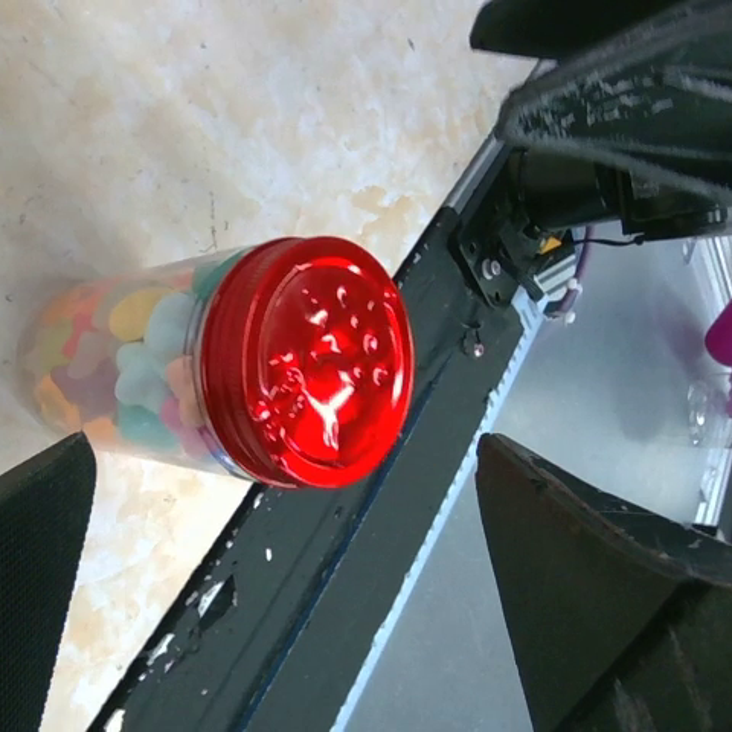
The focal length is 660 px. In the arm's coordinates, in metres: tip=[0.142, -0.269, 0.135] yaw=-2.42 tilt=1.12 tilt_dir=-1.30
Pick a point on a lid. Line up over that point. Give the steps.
Lid: at (311, 363)
Going straight down, the gripper lands at: (282, 451)
Error right in the image ≈ 0.008 m
Error up in the image ≈ 0.021 m
Image right, in the arm's axes = (cos(yaw), sin(yaw)) = (cos(-2.42), sin(-2.42)) = (-0.751, -0.661)
Image up, in the arm's axes = (-sin(yaw), cos(yaw)) = (0.661, -0.751)
Move = error right · image right + error up · image up = 0.008 · (-0.751, -0.661) + 0.021 · (0.661, -0.751) = (0.008, -0.021) m
Goal = tip + move = (0.142, -0.269) + (0.008, -0.021) = (0.150, -0.290) m
Length of the move = √(0.008² + (-0.021)²) = 0.022 m
Already lined up (within 0.02 m)? 0.022 ≥ 0.02, so no
